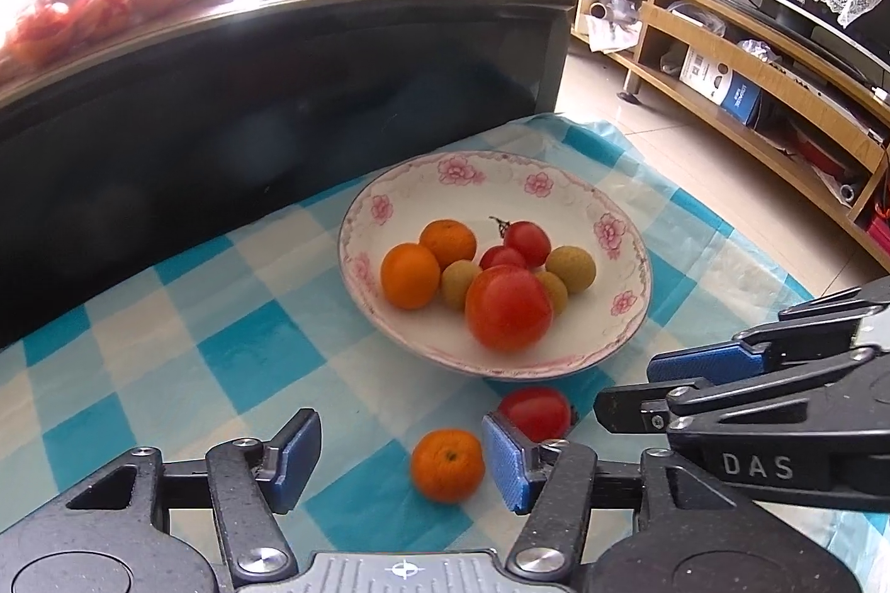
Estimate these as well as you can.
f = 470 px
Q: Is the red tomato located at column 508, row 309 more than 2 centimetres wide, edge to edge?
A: yes
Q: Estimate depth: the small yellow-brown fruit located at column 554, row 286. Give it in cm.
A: Roughly 24.7 centimetres from the viewpoint.
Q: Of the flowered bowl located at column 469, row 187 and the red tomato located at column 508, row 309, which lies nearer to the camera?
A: The red tomato is in front.
